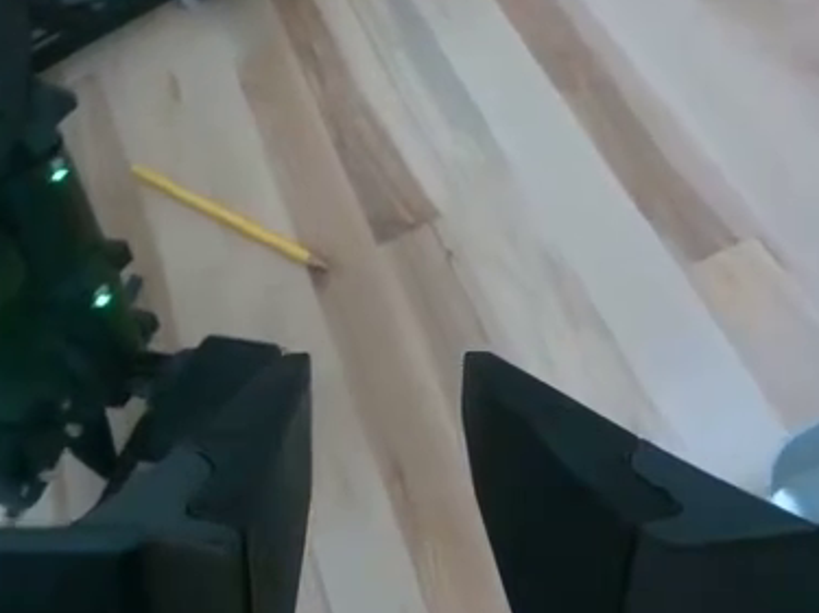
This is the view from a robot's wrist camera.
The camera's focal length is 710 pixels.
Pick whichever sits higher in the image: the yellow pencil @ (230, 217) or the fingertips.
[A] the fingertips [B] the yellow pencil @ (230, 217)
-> B
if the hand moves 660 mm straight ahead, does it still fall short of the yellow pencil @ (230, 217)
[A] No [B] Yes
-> A
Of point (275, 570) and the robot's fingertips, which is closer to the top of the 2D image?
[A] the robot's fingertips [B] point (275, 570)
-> A
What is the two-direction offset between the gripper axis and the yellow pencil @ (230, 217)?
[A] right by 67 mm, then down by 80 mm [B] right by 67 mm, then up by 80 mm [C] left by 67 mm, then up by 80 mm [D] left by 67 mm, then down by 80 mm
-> D
